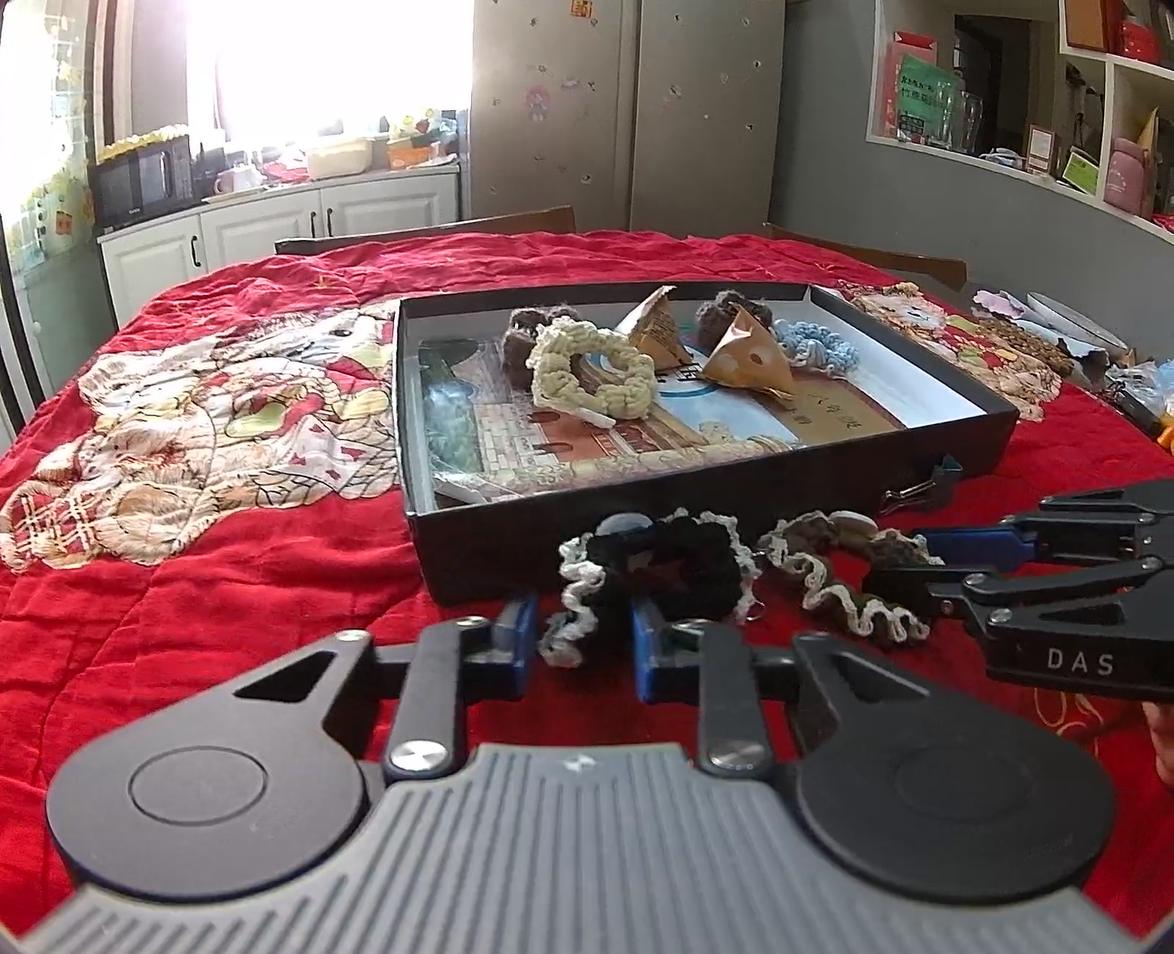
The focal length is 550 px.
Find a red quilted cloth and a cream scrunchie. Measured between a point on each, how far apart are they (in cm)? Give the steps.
Red quilted cloth: pixel (328, 568), depth ≈ 18.6 cm
Cream scrunchie: pixel (564, 339), depth ≈ 25.4 cm
Difference in the image plane ≈ 13.1 cm
Depth difference = 25.4 - 18.6 = 6.8 cm
Total distance = √(difference in the image plane² + depth difference²) = √(13.1² + 6.8²) = 14.8 cm
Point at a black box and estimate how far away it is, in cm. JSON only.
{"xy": [478, 551], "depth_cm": 16.7}
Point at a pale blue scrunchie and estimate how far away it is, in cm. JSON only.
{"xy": [808, 346], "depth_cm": 32.3}
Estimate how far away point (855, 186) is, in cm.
121.1
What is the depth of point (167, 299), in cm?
46.1
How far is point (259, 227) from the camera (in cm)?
145.6
